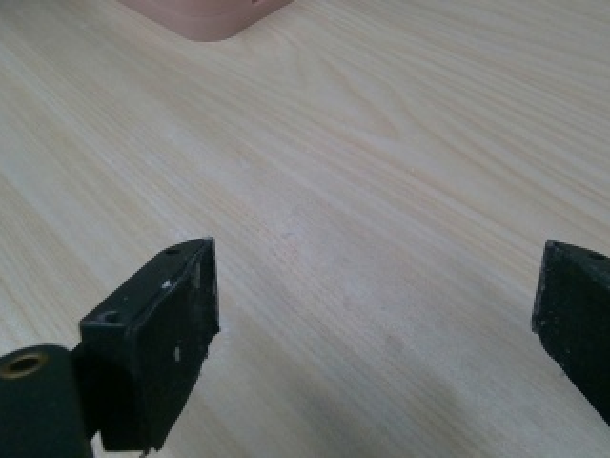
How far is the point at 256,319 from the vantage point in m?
0.143

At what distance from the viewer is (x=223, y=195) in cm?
17.2

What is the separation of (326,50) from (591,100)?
0.455ft

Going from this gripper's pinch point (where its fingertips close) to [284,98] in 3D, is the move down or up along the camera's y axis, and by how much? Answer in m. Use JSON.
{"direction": "up", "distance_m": 0.070}

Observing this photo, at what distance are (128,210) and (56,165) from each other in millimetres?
43

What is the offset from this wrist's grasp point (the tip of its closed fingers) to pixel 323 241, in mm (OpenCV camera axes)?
(-10, -2, 48)

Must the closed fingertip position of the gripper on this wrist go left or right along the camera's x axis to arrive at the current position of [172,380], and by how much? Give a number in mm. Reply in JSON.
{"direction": "left", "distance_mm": 42}

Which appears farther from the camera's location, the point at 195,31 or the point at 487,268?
the point at 195,31

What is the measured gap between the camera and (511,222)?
0.161 meters

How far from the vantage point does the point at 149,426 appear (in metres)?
0.072

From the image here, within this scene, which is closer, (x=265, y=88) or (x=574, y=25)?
(x=265, y=88)

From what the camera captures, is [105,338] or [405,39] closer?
[105,338]

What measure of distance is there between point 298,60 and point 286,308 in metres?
0.138

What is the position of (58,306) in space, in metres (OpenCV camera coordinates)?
(-0.085, 0.027, 0.149)

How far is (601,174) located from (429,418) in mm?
133

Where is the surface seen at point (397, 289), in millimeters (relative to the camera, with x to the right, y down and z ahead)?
(33, 22, 147)

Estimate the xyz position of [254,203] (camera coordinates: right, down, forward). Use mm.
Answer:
(-20, -10, 170)

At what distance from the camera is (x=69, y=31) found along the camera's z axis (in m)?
0.235

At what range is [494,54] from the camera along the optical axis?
21.9cm

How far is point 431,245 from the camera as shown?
0.513ft

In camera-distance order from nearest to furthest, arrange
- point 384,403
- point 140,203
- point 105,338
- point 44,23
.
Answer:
point 105,338 < point 384,403 < point 140,203 < point 44,23

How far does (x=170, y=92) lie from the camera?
207mm

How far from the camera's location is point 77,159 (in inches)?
7.26

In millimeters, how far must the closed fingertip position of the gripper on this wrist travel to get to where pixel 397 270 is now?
44

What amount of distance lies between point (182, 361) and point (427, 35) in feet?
0.723

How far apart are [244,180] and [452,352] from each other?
10.5 centimetres

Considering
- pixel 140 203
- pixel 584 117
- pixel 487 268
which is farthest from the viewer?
pixel 584 117
